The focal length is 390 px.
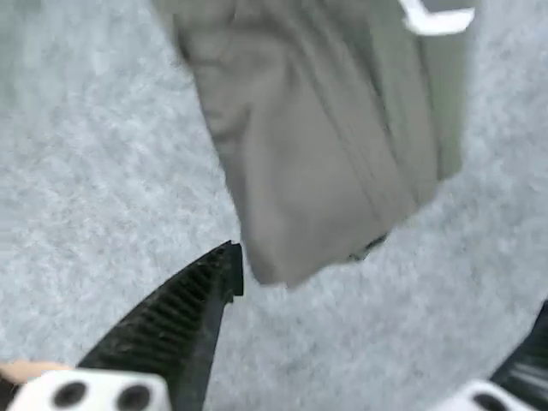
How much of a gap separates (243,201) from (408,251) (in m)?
0.102

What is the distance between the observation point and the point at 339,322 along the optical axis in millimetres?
249

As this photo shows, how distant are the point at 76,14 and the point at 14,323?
18.9cm

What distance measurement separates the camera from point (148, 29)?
0.587 ft

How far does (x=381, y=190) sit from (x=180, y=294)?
0.453ft

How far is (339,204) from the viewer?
0.210 meters

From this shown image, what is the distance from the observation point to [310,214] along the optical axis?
0.694ft

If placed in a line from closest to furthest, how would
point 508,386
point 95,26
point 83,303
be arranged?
point 508,386, point 95,26, point 83,303

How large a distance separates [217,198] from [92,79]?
0.084 metres

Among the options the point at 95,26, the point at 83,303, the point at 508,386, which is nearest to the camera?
the point at 508,386

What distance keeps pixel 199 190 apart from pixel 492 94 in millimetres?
157

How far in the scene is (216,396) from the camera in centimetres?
27.3

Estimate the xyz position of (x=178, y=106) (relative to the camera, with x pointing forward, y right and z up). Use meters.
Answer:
(0.193, -0.045, 0.047)

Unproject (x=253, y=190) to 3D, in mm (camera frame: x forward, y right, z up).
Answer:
(207, -8, 6)

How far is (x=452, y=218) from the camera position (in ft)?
0.723

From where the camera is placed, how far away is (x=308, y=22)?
0.177 meters

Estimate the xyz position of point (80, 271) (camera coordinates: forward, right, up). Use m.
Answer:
(0.230, -0.111, -0.042)

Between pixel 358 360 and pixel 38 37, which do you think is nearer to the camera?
pixel 38 37

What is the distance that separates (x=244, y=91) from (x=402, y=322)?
0.569 feet

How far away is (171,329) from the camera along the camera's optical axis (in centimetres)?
9.2

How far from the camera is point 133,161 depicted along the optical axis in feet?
0.670

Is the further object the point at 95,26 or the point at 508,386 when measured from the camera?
the point at 95,26

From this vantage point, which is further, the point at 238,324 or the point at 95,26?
the point at 238,324
